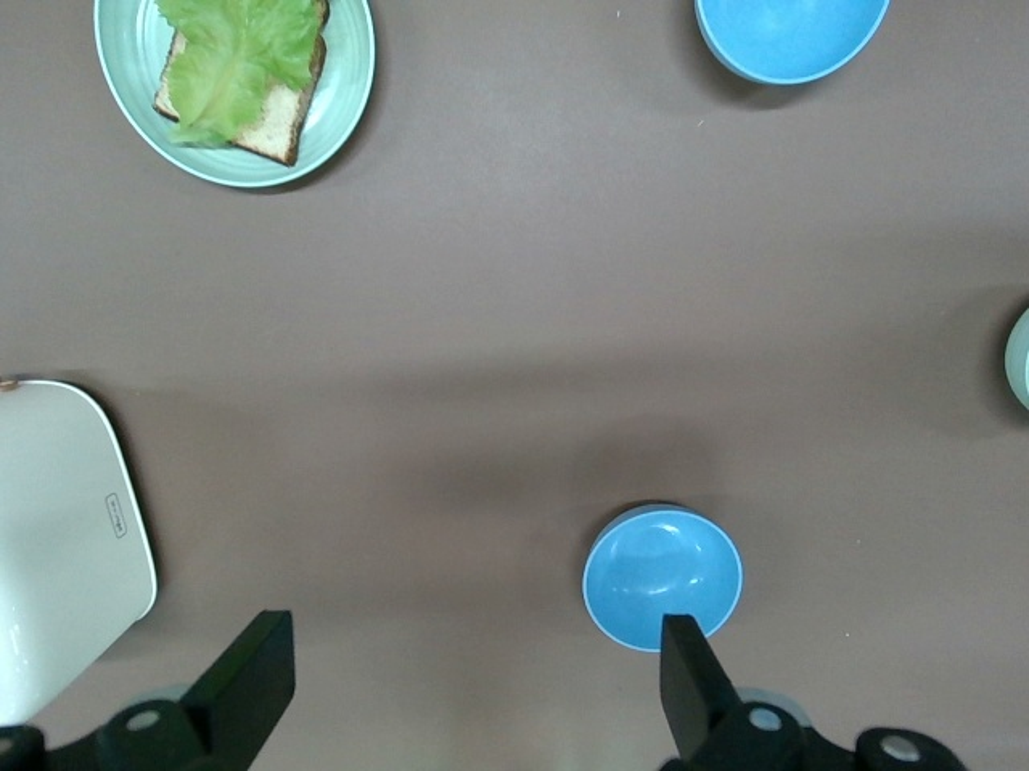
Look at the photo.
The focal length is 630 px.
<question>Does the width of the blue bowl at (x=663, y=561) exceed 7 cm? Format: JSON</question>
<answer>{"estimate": true}</answer>
